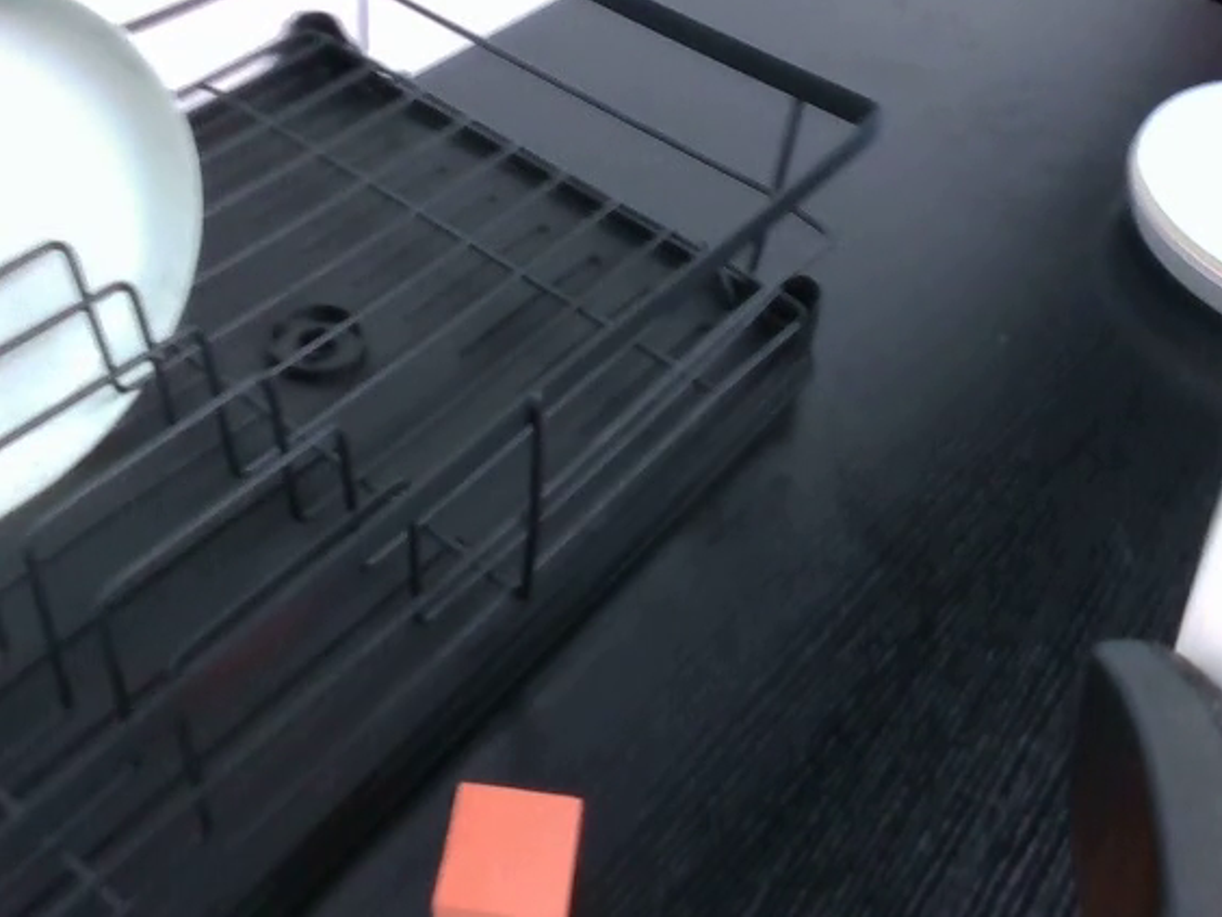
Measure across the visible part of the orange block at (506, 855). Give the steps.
Real size ≈ 3.8 cm
Endpoints: (443, 847), (574, 865)
Size in pixels = √((574 - 443)² + (865 - 847)²) = 132 px
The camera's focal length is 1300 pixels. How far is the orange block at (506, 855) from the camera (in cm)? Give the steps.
Depth = focal length × real size / size in pixels = 1300 × 3.8 / 132 = 37.4 cm
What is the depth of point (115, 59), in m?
0.43
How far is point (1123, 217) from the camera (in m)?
0.71
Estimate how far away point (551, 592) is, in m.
0.48
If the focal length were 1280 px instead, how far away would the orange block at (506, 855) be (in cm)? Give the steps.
Depth = focal length × real size / size in pixels = 1280 × 3.8 / 132 = 36.8 cm
